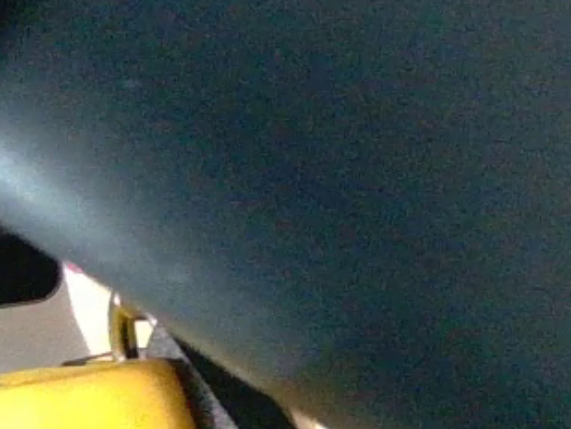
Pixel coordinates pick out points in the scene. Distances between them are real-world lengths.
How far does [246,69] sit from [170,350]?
0.221 ft

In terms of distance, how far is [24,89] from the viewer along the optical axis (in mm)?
48

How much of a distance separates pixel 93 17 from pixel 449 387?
33 millimetres

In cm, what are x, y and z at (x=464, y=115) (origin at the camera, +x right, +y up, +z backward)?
(1.1, 0.6, -4.6)

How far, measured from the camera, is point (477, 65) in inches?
1.80

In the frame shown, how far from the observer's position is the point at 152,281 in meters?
0.049

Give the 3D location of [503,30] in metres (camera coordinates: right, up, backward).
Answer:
(0.014, 0.012, -0.046)

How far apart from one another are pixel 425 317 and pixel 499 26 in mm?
19

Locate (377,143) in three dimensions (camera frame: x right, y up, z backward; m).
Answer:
(0.006, 0.004, -0.046)

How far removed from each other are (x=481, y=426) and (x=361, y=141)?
0.020 meters

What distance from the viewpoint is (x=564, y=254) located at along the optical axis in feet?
0.148

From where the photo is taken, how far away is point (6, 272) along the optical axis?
18.0cm

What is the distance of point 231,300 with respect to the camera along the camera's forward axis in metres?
0.048

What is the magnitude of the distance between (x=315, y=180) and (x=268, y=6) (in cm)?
1.1

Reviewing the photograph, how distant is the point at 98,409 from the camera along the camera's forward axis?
101 mm

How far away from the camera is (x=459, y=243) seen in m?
0.046

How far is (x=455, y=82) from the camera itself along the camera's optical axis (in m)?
0.046
